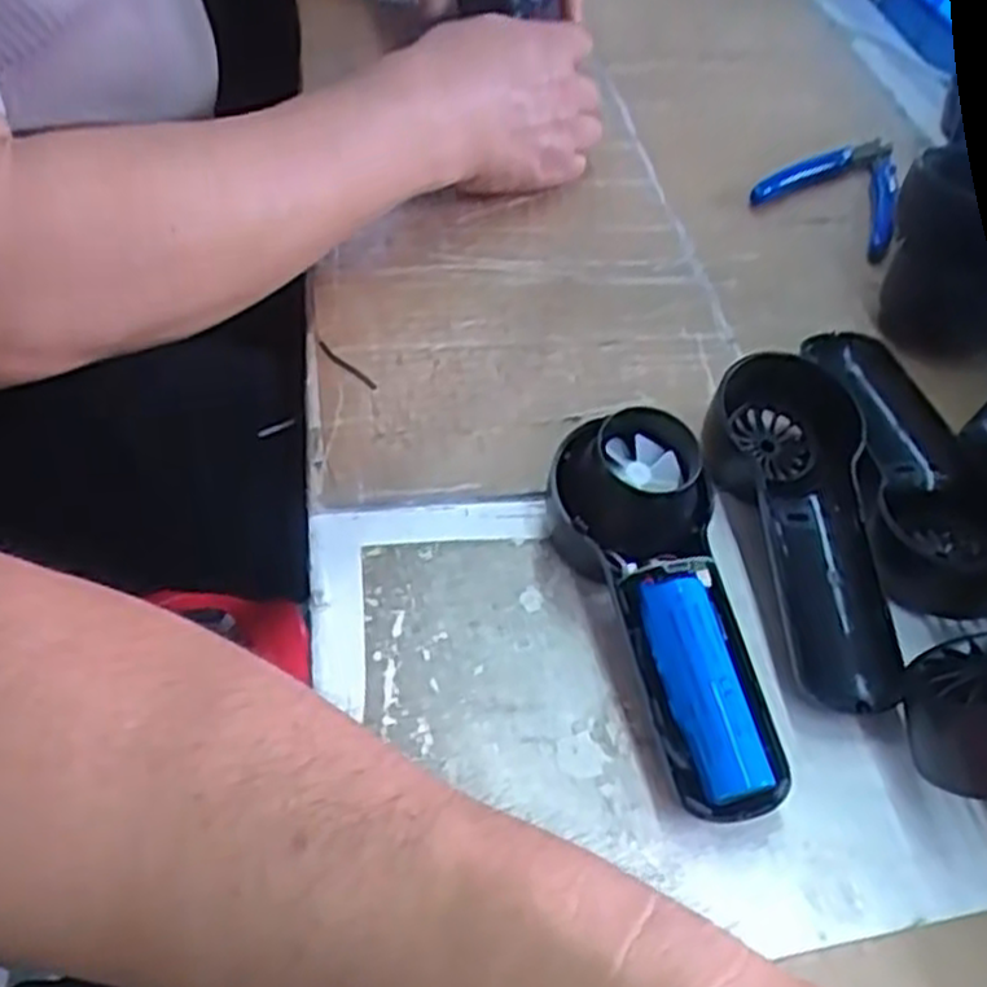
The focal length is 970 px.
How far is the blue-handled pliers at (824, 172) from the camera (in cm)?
55.9
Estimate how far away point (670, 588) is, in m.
0.311
